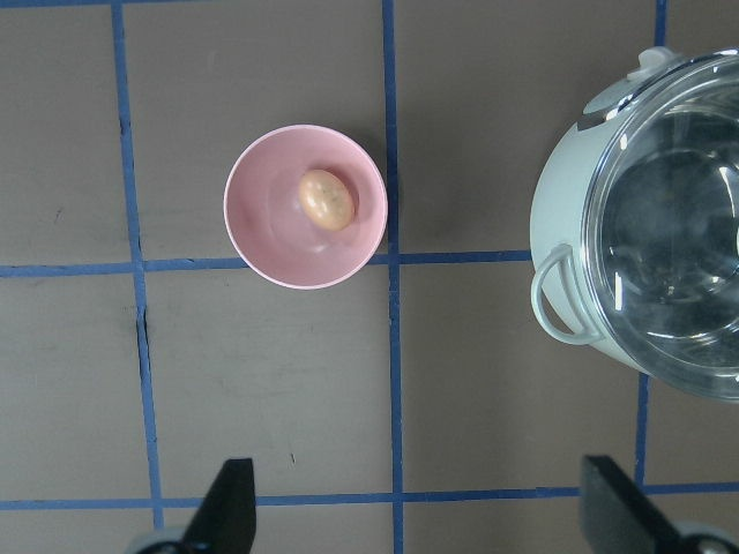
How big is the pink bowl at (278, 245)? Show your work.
True span ≈ 13.4 cm
Edges: (305, 125), (305, 289)
Span in pixels = 289 − 125 = 164 px
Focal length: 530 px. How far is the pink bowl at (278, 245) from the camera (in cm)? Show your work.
Distance = focal length × true span / span in pixels = 530 × 13.4 / 164 = 43.3 cm
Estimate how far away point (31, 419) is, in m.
0.519
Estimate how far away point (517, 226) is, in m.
0.495
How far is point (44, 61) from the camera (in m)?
0.476
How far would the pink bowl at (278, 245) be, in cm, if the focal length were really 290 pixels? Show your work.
Distance = focal length × true span / span in pixels = 290 × 13.4 / 164 = 23.7 cm
